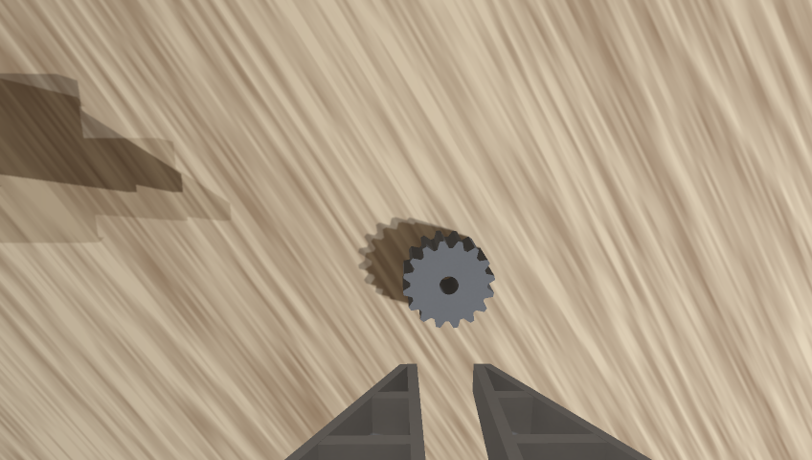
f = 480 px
(1) Side offset from my fingertips to the gear, in cm? No need to be exact.
Solution: 1 to the right
(2) Right or left: which way to slide the gripper toward the spot at pixel column 710, row 224?
Solution: right
(3) What left-right shift would put the TCP in line with the spot at pixel column 110, row 42, in cm? No need to be exact.
Solution: 11 to the left
(4) How far must the end effector move forward until its tips are level with the gear, in cm? No need to be exact.
Solution: 8
(5) Could you estimate how far the spot at pixel column 420, row 296 is from the fingertips of the gripper, in cm? No need to be exact.
Solution: 7
(6) Along the gripper's pointing direction, how far is the fingertip plane from the spot at pixel column 710, row 224, in cm? No need to be exact.
Solution: 9
(7) Tell me the along-axis distance from the gripper's tips to the spot at pixel column 110, row 42. (in cm) No need to be exact.
Solution: 9
(8) What's the end-effector-frame vertical offset between the gripper's line and the spot at pixel column 110, row 42, in cm? No need to be exact.
Solution: 8 up
